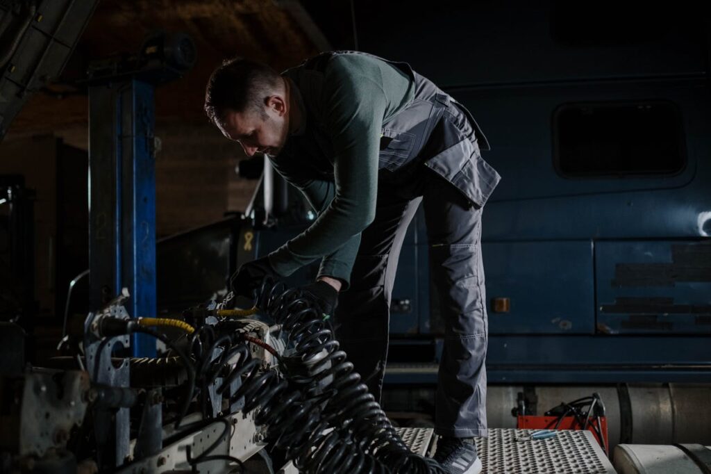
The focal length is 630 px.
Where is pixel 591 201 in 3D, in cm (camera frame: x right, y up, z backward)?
(146, 22, -389)

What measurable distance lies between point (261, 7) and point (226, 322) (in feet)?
12.3

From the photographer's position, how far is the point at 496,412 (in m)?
3.87

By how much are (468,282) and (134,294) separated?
103 inches

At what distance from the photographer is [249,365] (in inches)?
72.9

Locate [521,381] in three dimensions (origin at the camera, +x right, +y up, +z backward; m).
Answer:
(1.02, -0.89, -3.86)

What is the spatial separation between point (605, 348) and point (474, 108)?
1.69 meters

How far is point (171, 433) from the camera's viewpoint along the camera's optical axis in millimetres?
1714

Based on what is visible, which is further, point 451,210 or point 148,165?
point 148,165

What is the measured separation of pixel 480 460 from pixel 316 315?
89 cm

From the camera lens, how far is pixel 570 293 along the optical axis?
3873 millimetres

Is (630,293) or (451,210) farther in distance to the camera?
(630,293)

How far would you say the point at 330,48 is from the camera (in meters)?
4.89

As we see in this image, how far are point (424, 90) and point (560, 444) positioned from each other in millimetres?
1621

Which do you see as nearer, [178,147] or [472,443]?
[472,443]

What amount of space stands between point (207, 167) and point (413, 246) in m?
6.16

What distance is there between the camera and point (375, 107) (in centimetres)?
209

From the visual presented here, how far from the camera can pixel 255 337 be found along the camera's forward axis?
7.04ft

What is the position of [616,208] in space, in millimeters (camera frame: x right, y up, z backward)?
(1597, 172, -3859)

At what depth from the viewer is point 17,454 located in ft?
4.08

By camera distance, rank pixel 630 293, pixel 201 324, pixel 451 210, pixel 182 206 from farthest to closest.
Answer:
pixel 182 206 → pixel 630 293 → pixel 451 210 → pixel 201 324

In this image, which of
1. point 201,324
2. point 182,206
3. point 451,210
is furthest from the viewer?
point 182,206

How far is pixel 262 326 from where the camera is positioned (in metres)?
2.22
